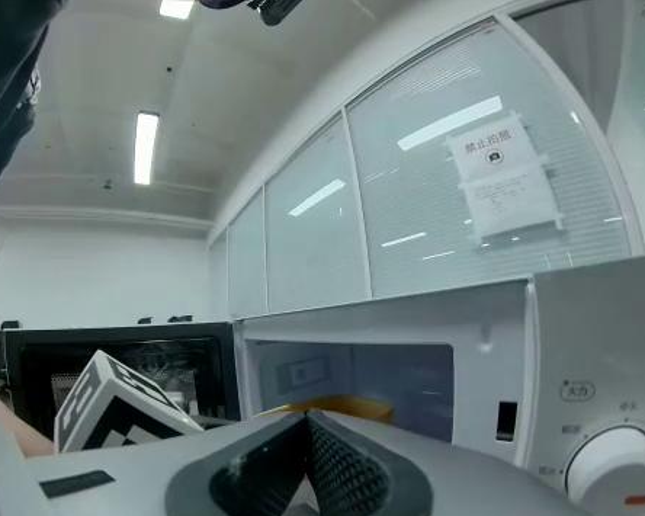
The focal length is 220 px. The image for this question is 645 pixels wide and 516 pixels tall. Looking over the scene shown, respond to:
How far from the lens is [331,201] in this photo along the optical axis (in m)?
1.42

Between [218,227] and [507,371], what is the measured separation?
3.65 m

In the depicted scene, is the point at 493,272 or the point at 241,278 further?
the point at 241,278

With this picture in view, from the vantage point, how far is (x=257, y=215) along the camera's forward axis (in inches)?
88.26

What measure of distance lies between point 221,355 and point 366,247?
976 millimetres

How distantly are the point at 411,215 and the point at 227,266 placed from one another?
2491 millimetres

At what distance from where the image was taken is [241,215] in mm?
2573

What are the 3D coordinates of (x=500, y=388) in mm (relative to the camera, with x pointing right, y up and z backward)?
(97, -64, -87)

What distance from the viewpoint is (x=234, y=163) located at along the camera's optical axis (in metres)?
3.02

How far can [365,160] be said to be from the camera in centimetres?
124.2

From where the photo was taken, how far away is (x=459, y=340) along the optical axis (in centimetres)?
10.8

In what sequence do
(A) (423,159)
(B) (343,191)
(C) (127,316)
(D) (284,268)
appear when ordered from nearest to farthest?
(A) (423,159) < (B) (343,191) < (D) (284,268) < (C) (127,316)

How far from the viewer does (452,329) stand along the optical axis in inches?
4.40

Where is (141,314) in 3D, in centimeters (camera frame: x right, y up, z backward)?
(-293.2, -79.4, -285.2)

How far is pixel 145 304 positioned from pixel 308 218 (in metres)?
3.23

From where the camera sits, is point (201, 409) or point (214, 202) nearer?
point (201, 409)

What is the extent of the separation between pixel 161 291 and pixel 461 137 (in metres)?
4.09

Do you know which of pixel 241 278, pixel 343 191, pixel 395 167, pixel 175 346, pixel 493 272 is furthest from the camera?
pixel 241 278

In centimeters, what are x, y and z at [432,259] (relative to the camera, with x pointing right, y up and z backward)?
(46.2, 0.6, -89.7)

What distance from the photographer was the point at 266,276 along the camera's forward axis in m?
1.95

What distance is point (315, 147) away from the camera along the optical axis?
5.340 ft

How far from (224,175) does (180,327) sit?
3.63 meters

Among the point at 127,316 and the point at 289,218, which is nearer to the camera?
the point at 289,218
